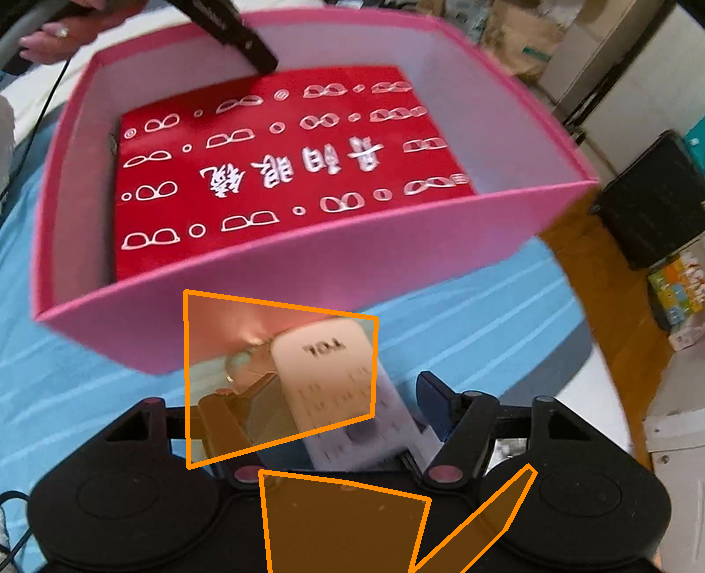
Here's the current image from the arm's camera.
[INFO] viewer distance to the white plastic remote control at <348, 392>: 16.0 cm
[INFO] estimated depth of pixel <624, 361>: 81.2 cm
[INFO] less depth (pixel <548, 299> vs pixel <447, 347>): Pixel <447, 347>
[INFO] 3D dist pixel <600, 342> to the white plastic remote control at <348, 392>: 103.9 cm
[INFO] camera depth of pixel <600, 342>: 81.1 cm
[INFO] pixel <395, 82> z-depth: 24.0 cm
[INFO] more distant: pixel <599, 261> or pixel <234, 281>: Pixel <599, 261>
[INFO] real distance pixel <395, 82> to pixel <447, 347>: 23.0 cm
